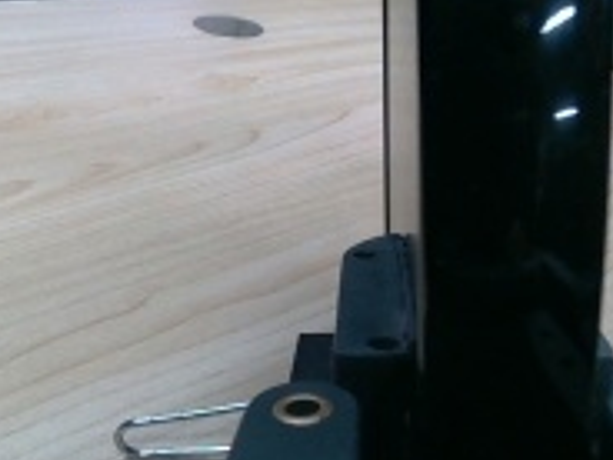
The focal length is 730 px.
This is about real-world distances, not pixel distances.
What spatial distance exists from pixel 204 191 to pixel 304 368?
233 millimetres

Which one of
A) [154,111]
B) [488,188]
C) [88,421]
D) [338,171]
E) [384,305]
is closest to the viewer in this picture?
[488,188]

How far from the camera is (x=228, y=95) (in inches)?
16.40

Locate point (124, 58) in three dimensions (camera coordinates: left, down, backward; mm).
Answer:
(105, -101, -440)

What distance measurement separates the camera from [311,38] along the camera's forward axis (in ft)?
1.724

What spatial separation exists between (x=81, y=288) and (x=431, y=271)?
213 millimetres

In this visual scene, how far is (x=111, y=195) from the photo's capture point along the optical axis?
307mm

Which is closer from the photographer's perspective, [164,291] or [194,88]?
[164,291]

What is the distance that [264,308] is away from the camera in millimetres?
256

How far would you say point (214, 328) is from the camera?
0.244 metres

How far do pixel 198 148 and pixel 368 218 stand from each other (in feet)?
0.306

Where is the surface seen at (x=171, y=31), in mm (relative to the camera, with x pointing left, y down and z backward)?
(88, -131, -496)

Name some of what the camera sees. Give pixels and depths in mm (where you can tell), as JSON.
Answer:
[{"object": "plate", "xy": [504, 108], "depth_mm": 56}, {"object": "small wire clip", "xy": [181, 435]}]

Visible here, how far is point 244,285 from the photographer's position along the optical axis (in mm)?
266

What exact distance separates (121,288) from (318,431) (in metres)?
0.197

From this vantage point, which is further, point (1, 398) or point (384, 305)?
point (1, 398)

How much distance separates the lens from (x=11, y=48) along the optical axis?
43.2cm

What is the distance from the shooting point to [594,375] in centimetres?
6.1
